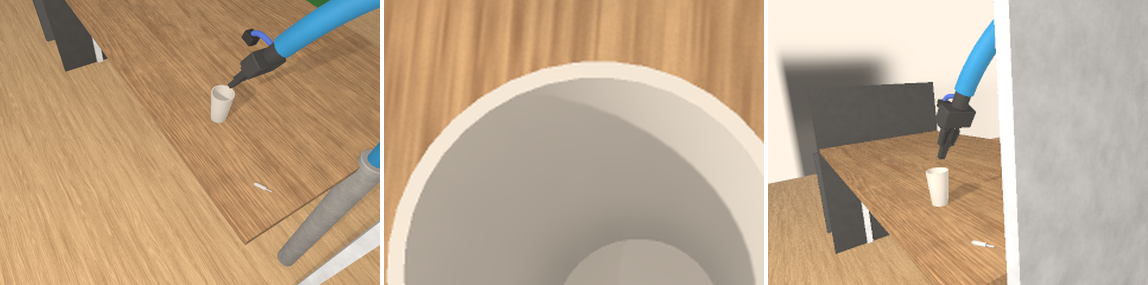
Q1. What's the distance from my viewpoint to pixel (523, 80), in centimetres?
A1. 19.8 centimetres

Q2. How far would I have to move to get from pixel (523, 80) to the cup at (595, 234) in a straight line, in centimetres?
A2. 9.2 centimetres

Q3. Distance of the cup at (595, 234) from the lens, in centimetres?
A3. 28.2 centimetres

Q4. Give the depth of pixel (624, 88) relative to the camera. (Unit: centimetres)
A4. 19.9 centimetres

